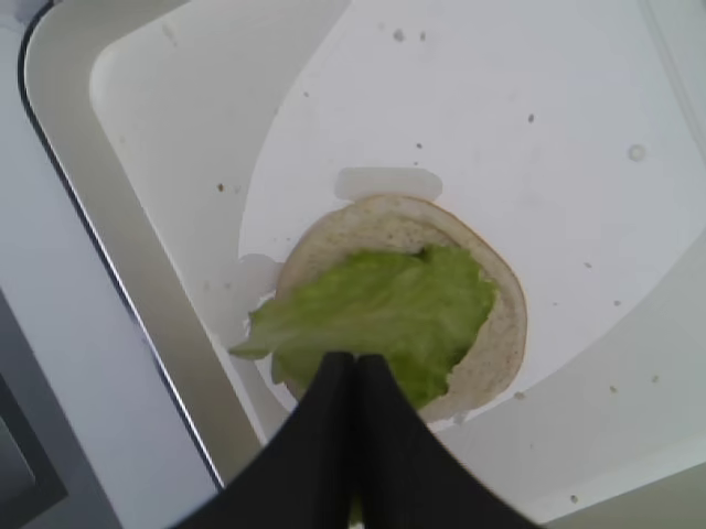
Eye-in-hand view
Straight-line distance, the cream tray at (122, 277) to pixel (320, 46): 10.7cm.
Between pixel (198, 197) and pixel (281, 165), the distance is 3.4cm.
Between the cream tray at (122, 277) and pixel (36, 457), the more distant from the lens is pixel (36, 457).
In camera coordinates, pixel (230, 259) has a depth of 20.5cm.
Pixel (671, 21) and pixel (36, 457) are 29.2cm apart.
